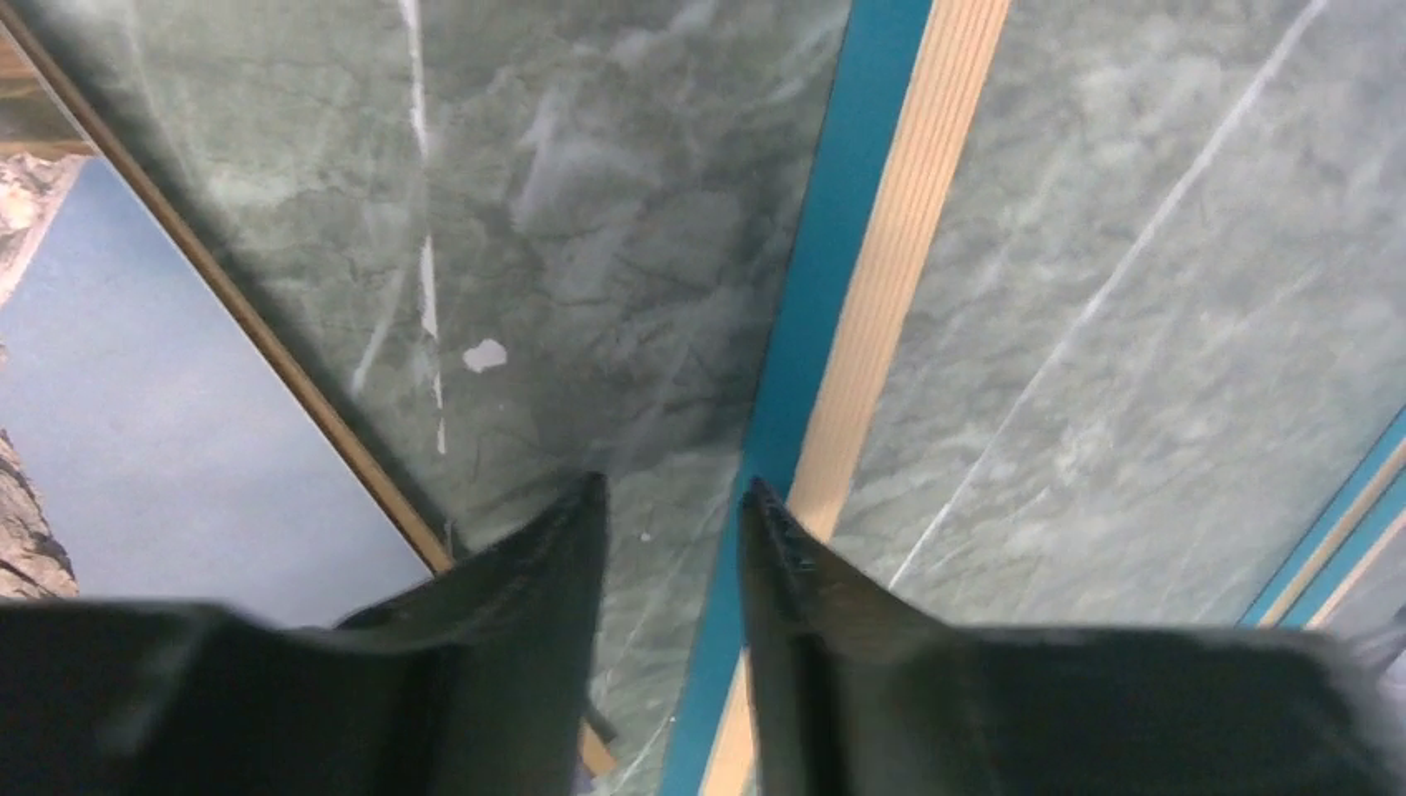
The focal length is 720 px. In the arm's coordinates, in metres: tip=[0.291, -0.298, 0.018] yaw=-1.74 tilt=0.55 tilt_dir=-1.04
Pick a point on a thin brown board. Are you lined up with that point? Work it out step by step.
Thin brown board: pixel (388, 496)
Going straight down, the gripper lands at: (657, 465)
Gap right in the image ≈ -0.053 m
Gap up in the image ≈ 0.008 m (as if seen from straight overhead; perspective puts the point's pixel below the landing spot)
Image right, in the arm's axes = (cos(yaw), sin(yaw)) = (cos(-1.74), sin(-1.74)) = (-0.168, -0.986)
Image up, in the arm's axes = (-sin(yaw), cos(yaw)) = (0.986, -0.168)
Move = gap right × image right + gap up × image up = -0.053 × (-0.168, -0.986) + 0.008 × (0.986, -0.168) = (0.017, 0.051) m
New position = tip + move = (0.291, -0.298) + (0.017, 0.051) = (0.308, -0.247) m
Length of the move = √(0.017² + 0.051²) = 0.054 m
Lined up (within 0.02 m)? 0.054 ≥ 0.02, so no
